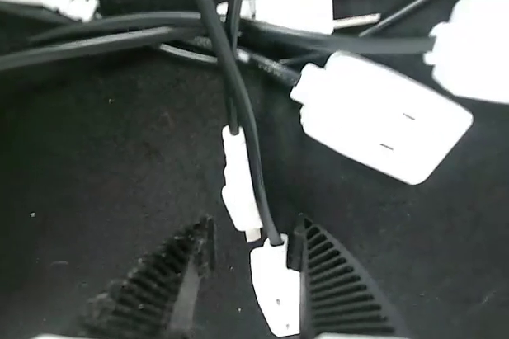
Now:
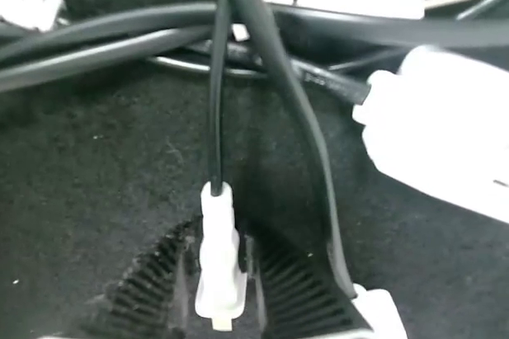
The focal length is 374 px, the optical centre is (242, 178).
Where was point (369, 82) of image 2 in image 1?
[301, 72]
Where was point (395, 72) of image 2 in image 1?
[323, 66]
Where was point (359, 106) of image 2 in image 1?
[294, 89]
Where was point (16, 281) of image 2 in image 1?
[33, 216]
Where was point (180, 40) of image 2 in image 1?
[175, 34]
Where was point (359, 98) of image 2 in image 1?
[293, 82]
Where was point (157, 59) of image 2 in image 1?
[159, 47]
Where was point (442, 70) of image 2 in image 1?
[347, 66]
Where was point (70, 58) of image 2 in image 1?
[99, 41]
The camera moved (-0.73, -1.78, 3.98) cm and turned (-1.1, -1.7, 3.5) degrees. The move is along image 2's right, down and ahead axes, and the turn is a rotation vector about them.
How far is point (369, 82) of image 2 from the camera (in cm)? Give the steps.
In image 1: (301, 72)
Lens distortion: small
Without the rotation = (301, 72) rotated by (1.1, 1.7, -3.5) degrees = (306, 60)
Parallax in x = 306 - 369 = -63 px
Pixels from centre = 306 - 242 = 64 px
Depth = (focal length · move right - pixels from centre · move ahead) / parallax = (374 · (-0.73) - 64 · 3.98) / (-63) = (-273.02 - 254.72) / (-63) = -527.74 / (-63) = 8.4 cm
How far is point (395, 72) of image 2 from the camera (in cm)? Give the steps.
In image 1: (323, 66)
Lens distortion: small
Without the rotation = (323, 66) rotated by (1.1, 1.7, -3.5) degrees = (328, 52)
Parallax in x = 328 - 395 = -67 px
Pixels from centre = 328 - 242 = 86 px
Depth = (focal length · move right - pixels from centre · move ahead) / parallax = (374 · (-0.73) - 86 · 3.98) / (-67) = (-273.02 - 342.28) / (-67) = -615.3 / (-67) = 9.2 cm
